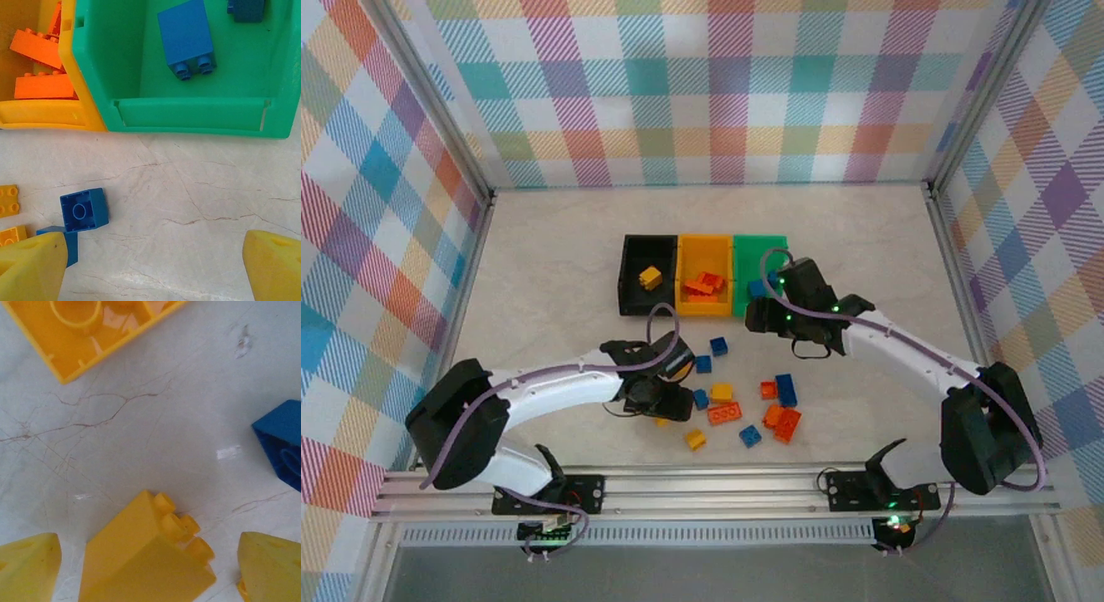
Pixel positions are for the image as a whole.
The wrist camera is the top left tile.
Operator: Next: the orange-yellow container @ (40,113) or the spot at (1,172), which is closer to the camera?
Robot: The orange-yellow container @ (40,113) is closest.
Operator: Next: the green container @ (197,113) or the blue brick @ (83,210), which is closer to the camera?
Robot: The green container is closest.
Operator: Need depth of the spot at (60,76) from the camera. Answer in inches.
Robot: Its depth is about 7.8 inches.
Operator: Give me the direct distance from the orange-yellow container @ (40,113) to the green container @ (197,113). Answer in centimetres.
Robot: My estimate is 12.4 centimetres.
